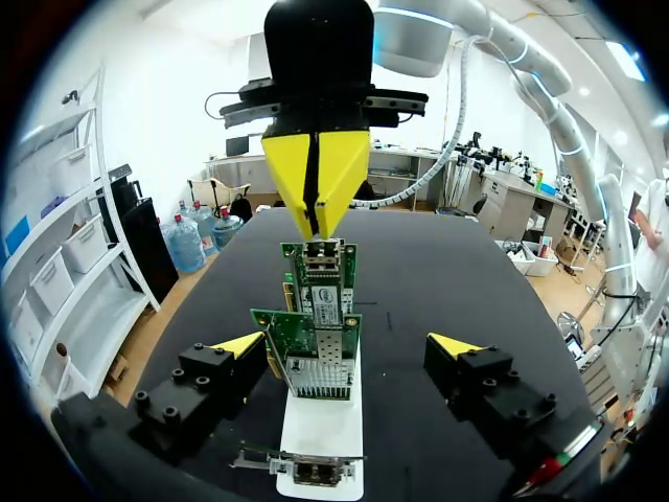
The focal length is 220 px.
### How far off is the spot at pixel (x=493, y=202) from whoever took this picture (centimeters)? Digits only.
159.2

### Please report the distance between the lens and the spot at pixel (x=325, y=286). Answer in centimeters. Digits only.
10.7

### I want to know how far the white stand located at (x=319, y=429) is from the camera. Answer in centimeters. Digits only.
16.6

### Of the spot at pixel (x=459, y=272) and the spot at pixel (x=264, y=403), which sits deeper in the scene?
spot at pixel (x=459, y=272)

